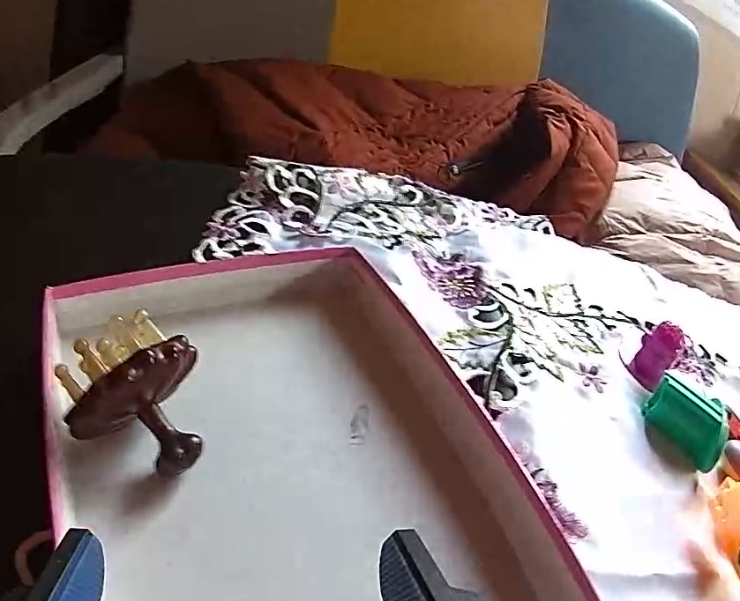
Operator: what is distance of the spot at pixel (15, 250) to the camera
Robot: 329 millimeters
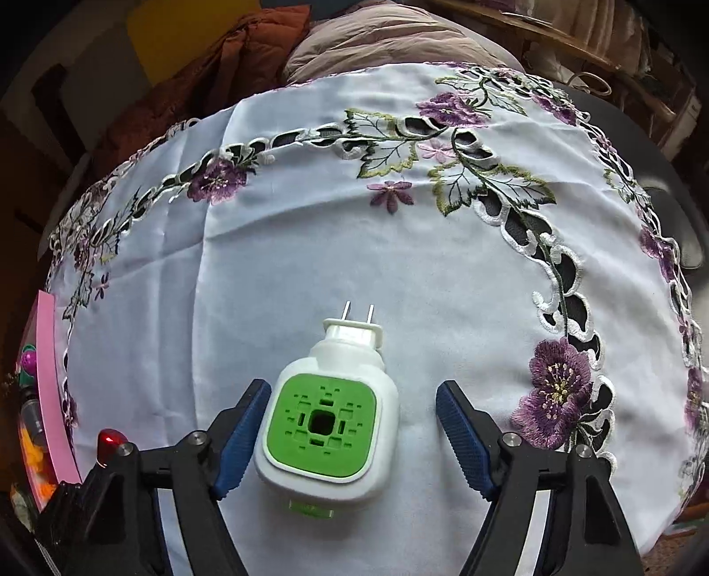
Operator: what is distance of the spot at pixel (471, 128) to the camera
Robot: 170 millimeters
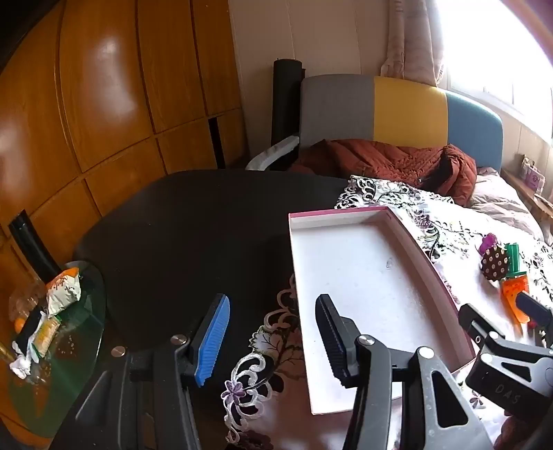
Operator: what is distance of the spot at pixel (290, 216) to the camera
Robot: 357 millimeters
